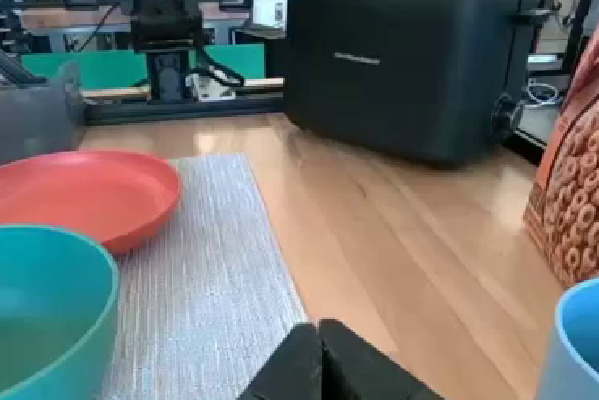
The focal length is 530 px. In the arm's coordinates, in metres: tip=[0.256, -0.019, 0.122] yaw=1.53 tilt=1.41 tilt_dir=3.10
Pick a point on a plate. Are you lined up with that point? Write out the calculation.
Plate: pixel (104, 193)
Spot straight below the gripper: below the picture
Offset right in the picture ≈ -0.153 m
Offset up in the picture ≈ 0.363 m
Picture right, in the arm's axes = (cos(yaw), sin(yaw)) = (cos(1.53), sin(1.53)) = (0.041, 0.999)
Picture up, in the arm's axes = (-sin(yaw), cos(yaw)) = (-0.999, 0.041)
Move = offset right × picture right + offset up × picture up = -0.153 × (0.041, 0.999) + 0.363 × (-0.999, 0.041) = (-0.369, -0.138) m
Goal = tip + move = (0.256, -0.019) + (-0.369, -0.138) = (-0.113, -0.157) m
Distance to move = √((-0.369)² + (-0.138)²) = 0.394 m
Lined up (within 0.02 m)? 0.394 ≥ 0.02, so no
